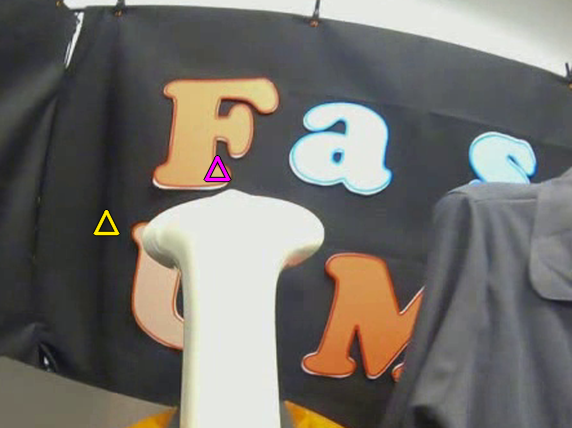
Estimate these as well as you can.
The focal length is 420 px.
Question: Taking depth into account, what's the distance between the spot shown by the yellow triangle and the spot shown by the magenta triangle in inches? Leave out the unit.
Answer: 13.1

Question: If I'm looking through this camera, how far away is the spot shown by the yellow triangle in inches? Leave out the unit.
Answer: 40.5

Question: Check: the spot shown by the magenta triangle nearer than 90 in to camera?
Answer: yes

